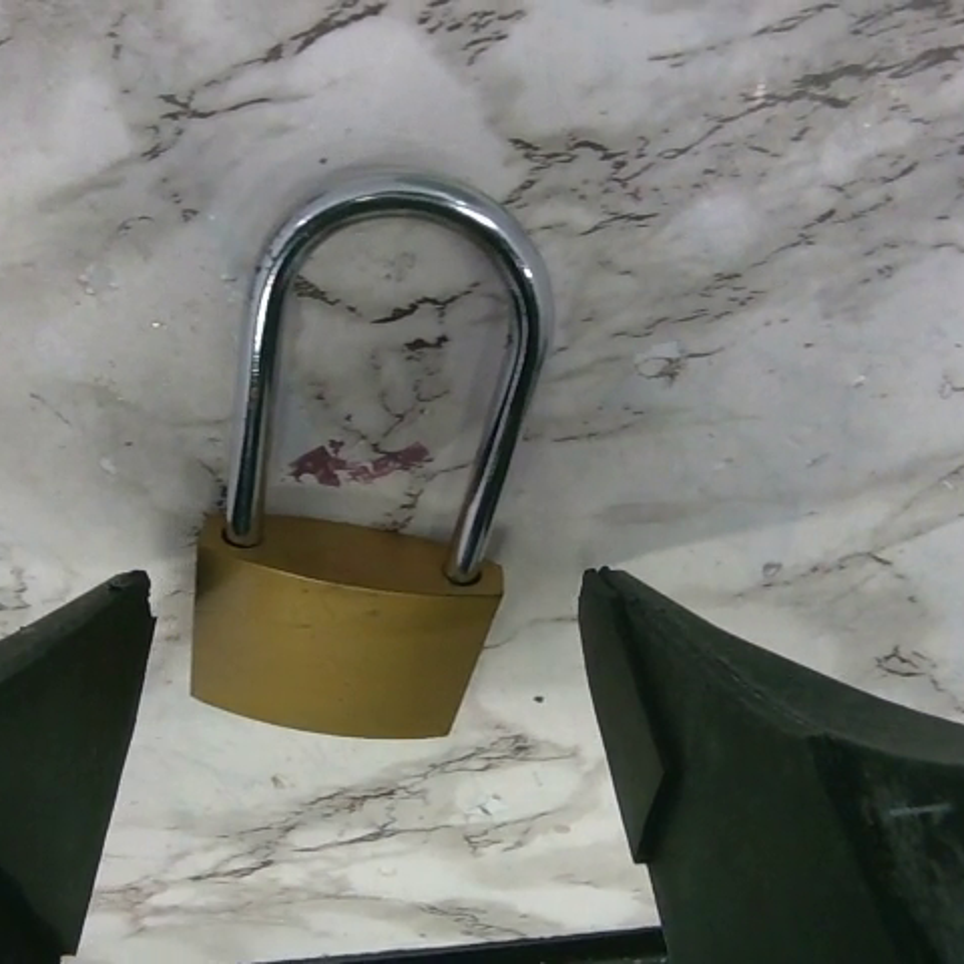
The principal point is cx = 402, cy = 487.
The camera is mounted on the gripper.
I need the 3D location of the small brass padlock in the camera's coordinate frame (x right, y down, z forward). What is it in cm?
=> [-1.2, 2.6, 14.5]
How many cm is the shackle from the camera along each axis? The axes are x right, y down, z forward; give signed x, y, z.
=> [0.7, -4.0, 11.2]
